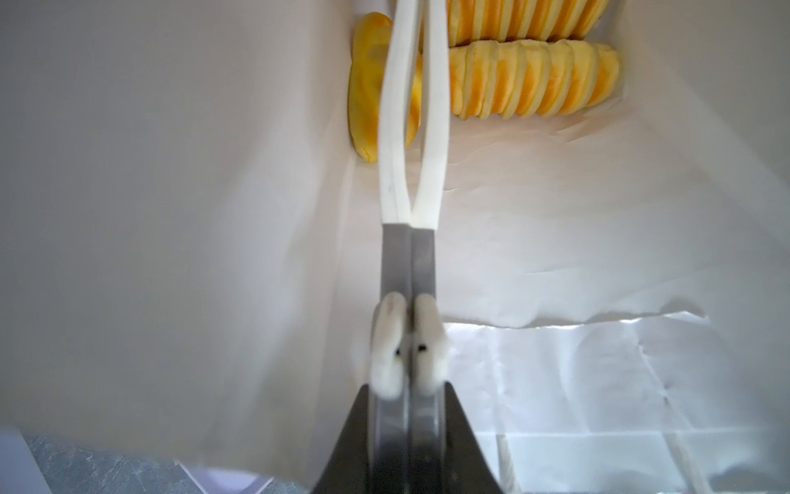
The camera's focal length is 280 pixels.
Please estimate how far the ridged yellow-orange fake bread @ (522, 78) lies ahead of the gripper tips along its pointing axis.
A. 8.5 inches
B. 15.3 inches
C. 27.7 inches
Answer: A
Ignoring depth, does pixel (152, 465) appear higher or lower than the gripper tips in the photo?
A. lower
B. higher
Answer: A
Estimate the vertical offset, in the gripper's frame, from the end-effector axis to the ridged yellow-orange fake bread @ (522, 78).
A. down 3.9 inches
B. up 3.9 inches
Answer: B
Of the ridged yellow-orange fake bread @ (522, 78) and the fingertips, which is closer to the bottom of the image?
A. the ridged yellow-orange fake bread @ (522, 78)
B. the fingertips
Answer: B
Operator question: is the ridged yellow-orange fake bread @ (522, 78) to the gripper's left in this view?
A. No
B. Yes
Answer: A
